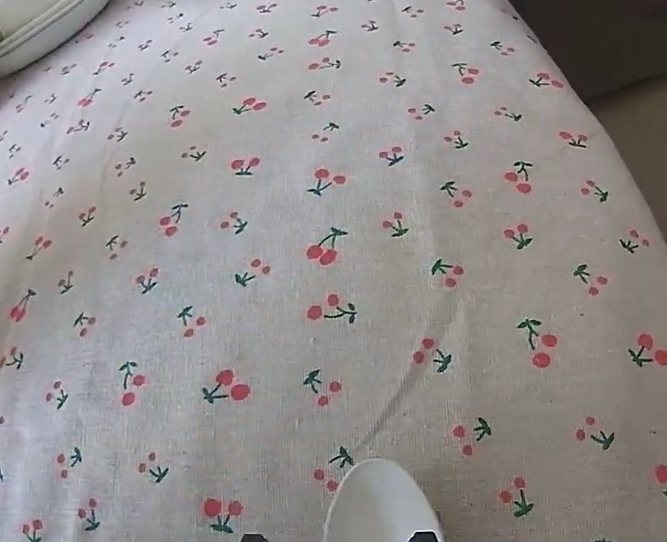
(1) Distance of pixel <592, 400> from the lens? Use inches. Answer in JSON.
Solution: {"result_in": 5.9}
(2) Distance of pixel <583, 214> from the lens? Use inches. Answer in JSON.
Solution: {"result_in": 7.5}
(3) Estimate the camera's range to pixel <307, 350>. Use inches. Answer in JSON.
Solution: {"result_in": 7.0}
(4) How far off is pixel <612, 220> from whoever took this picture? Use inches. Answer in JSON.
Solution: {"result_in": 7.3}
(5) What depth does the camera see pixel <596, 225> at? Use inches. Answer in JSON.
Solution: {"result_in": 7.3}
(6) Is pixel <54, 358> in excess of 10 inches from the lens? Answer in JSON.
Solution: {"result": false}
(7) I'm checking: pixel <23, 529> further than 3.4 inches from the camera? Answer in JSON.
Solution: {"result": true}
